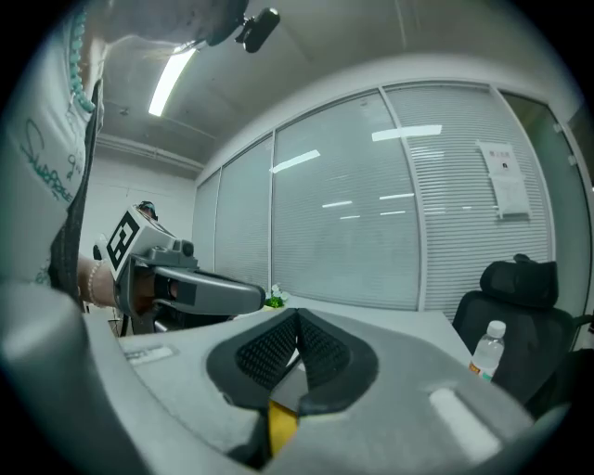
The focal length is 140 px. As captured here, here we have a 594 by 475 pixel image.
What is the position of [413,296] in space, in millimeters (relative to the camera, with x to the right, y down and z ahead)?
(666, 343, 647)

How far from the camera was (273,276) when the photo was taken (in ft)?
3.958

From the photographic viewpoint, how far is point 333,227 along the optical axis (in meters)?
0.953

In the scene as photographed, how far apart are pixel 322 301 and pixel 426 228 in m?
0.809

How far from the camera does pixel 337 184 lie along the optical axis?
960 millimetres

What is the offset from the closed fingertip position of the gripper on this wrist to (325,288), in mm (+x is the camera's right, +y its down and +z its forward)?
(192, 309, 838)

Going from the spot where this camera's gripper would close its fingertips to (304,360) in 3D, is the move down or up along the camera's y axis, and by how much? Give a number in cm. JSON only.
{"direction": "down", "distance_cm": 4.1}

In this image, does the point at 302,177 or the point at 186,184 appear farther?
the point at 186,184

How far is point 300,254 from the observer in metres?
1.078

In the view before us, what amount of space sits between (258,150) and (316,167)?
2.950ft

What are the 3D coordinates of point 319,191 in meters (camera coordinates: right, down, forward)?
(0.158, -0.351, 1.032)

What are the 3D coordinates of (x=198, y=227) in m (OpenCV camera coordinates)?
(-1.889, -0.185, 2.299)

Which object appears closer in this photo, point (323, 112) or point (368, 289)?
point (368, 289)

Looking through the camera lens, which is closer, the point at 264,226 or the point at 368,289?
the point at 368,289

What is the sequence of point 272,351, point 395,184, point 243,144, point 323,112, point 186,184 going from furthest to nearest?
point 186,184
point 243,144
point 323,112
point 395,184
point 272,351

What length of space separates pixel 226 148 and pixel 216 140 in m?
0.754

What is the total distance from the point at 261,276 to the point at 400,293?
1128 mm

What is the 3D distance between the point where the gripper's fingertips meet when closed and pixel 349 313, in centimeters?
76.8

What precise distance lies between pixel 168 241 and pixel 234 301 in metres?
0.131

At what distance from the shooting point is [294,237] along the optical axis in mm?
1121

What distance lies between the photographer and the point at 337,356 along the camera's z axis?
0.200 feet

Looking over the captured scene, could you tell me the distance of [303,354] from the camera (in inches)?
3.55

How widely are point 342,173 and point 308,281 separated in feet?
2.729

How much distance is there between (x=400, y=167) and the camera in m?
0.730

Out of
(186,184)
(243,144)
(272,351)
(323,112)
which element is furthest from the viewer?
(186,184)

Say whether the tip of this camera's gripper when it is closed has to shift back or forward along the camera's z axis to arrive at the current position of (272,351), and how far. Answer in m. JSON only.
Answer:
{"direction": "back", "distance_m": 0.032}

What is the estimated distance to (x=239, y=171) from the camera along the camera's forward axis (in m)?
1.663
